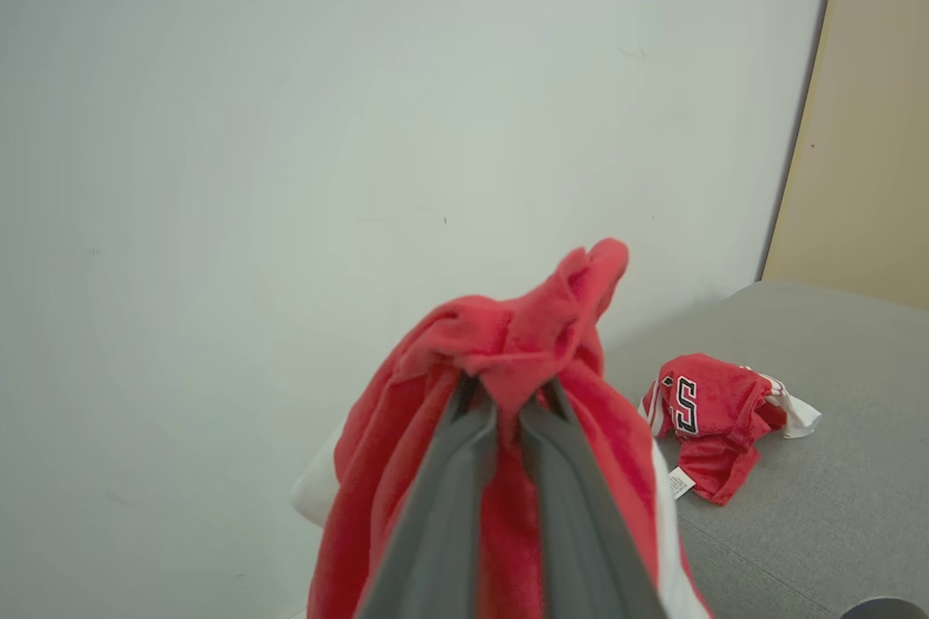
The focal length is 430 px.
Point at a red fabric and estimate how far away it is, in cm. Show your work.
Location: (708, 393)
Edge pixels: (679, 457), (743, 368)
Apparent size = √((743 - 679)² + (457 - 368)²) = 110 px
Physical size ≈ 12.8 cm
Distance = focal length × physical size / apparent size = 430 × 12.8 / 110 = 50.0 cm
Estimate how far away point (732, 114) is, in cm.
104.7
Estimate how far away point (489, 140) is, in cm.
59.5
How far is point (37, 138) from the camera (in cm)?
30.5
